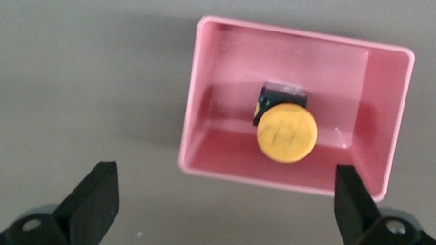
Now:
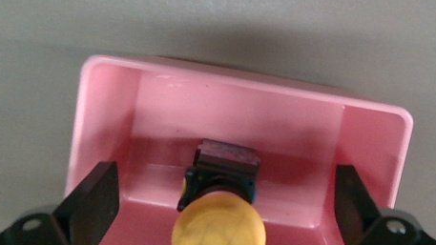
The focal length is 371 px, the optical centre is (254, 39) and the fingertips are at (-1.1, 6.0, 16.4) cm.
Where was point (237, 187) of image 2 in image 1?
[295, 105]
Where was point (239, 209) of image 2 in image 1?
[300, 112]
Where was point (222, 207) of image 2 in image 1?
[289, 110]
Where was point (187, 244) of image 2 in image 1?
[267, 134]
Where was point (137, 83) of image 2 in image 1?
[221, 40]
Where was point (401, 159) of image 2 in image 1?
[405, 89]
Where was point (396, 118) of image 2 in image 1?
[402, 55]
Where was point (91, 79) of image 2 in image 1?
[203, 32]
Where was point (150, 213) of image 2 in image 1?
[228, 135]
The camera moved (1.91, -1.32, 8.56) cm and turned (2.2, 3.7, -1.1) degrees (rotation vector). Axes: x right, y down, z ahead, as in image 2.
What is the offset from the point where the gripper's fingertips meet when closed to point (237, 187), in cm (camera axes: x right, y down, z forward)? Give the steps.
Match in image 1: (295, 105)
Lens distortion: small
Corrected for the turn = (295, 105) rotated by (-2.2, -3.7, 1.1) degrees = (270, 120)
Disparity in y = 120 − 187 = -67 px
Pixels from centre = 120 − 39 = 81 px
Depth = (focal length × move down − pixels from centre × move ahead) / disparity = (371 × (-1.32) − 81 × 8.56) / (-67) = (-489.72 − 693.36) / (-67) = -1183.08 / (-67) = 17.7 cm
Right of the camera = (x − centre x) × depth / focal length = (237 − 254) × 17.7 / 371 = -0.8 cm
Down from the camera = (y − centre y) × depth / focal length = (187 − 39) × 17.7 / 371 = 7.1 cm
Offset = (right, down, depth) − fingertips = (-0.8, 7.1, 17.7) − (-1.1, 6.0, 16.4) = (0.3, 1.1, 1.3) cm
Between the fingers? maybe
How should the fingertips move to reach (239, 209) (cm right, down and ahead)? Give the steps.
Match in image 1: (300, 112)
Lens distortion: small
Corrected for the turn = (300, 112) rotated by (-2.2, -3.7, 1.1) degrees = (275, 127)
Disparity in y = 127 − 209 = -82 px
Pixels from centre = 127 − 39 = 88 px
Depth = (focal length × move down − pixels from centre × move ahead) / disparity = (371 × (-1.32) − 88 × 8.56) / (-82) = (-489.72 − 753.28) / (-82) = -1243 / (-82) = 15.2 cm
Right of the camera = (x − centre x) × depth / focal length = (239 − 254) × 15.2 / 371 = -0.6 cm
Down from the camera = (y − centre y) × depth / focal length = (209 − 39) × 15.2 / 371 = 7.0 cm
Offset = (right, down, depth) − fingertips = (-0.6, 7.0, 15.2) − (-1.1, 6.0, 16.4) = (0.5, 1.0, -1.2) cm
Between the fingers? yes
